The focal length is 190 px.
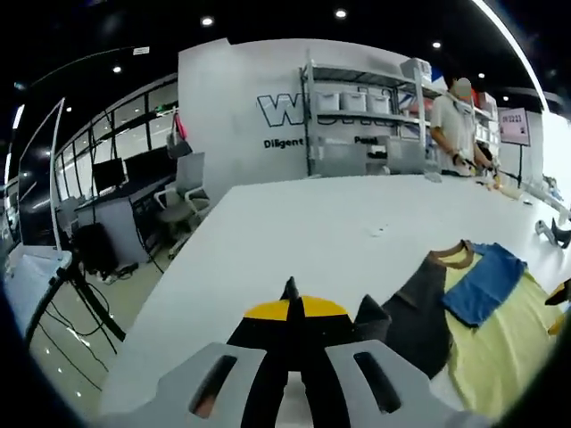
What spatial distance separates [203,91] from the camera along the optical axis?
1.958m

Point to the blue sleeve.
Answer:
(486, 285)

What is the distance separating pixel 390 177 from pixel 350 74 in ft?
5.885

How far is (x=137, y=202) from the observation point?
1405 mm

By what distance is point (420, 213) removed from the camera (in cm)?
48.0

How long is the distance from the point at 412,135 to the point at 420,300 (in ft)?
10.519

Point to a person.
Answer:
(455, 116)

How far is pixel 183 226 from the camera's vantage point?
2.012 metres

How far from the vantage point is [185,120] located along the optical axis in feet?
6.680

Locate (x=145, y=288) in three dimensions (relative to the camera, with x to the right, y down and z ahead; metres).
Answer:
(-1.262, 0.658, 1.194)

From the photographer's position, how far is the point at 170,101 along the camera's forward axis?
2429 mm

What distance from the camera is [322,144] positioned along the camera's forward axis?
6.675ft

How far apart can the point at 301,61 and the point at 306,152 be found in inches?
55.20

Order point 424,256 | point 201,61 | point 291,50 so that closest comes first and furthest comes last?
point 424,256 < point 201,61 < point 291,50

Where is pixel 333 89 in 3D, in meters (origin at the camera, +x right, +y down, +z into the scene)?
(0.605, -1.746, 2.215)

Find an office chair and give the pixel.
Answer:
[183,193]

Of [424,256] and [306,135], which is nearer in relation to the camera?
[424,256]

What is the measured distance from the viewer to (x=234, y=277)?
30.4 centimetres

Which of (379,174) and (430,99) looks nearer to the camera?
(379,174)

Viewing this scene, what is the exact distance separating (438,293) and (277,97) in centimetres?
264.8
